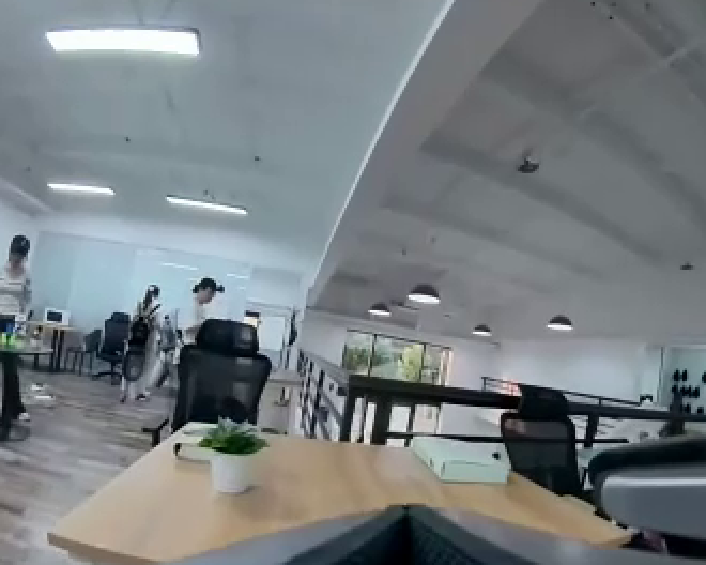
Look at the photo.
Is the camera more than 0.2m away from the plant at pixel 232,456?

yes

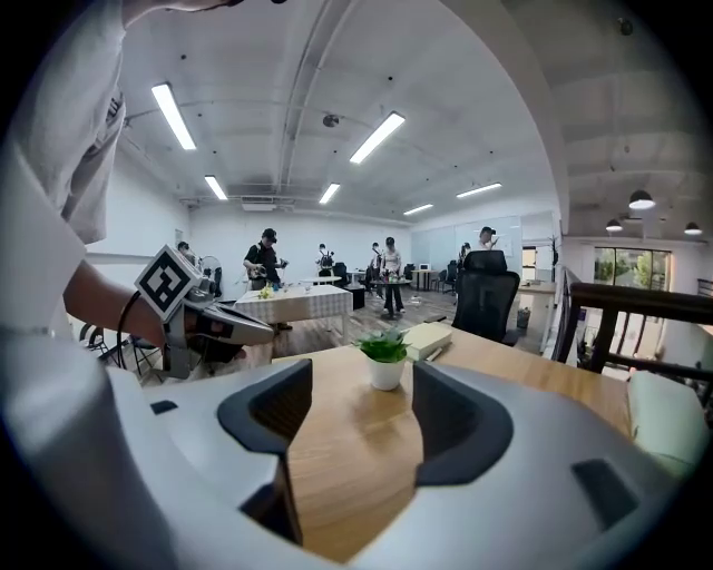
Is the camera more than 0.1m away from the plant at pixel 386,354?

yes

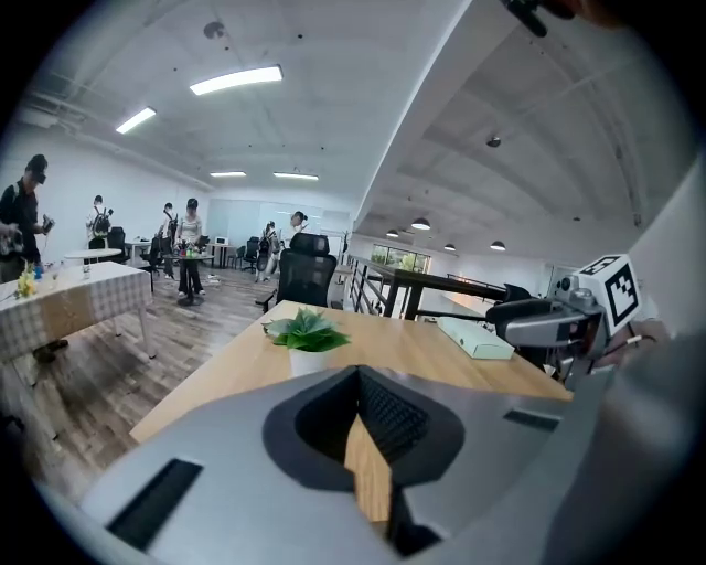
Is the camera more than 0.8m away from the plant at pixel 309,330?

no

